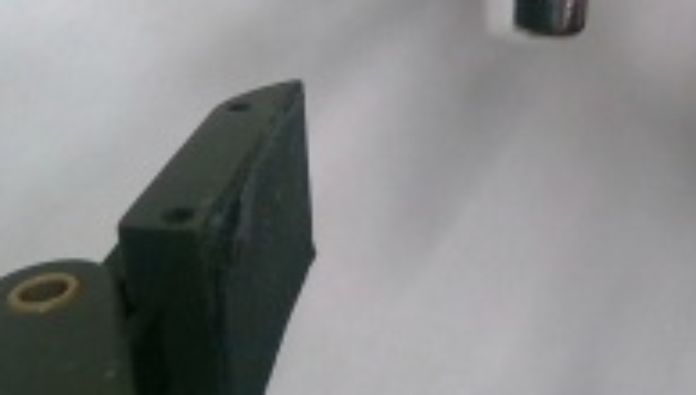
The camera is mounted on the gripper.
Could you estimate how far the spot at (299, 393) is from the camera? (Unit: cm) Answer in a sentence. Relative to the camera, the spot at (299, 393) sits at a depth of 15.6 cm.
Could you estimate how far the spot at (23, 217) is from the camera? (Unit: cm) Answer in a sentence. Relative to the camera, the spot at (23, 217) sits at a depth of 14.7 cm.
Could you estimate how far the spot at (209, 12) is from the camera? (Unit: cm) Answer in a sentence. Relative to the camera, the spot at (209, 12) sits at a depth of 17.6 cm.
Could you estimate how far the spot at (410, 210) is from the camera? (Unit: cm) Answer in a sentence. Relative to the camera, the spot at (410, 210) sits at a depth of 18.0 cm.
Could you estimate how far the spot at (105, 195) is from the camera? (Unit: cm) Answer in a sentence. Relative to the camera, the spot at (105, 195) sits at a depth of 15.4 cm.
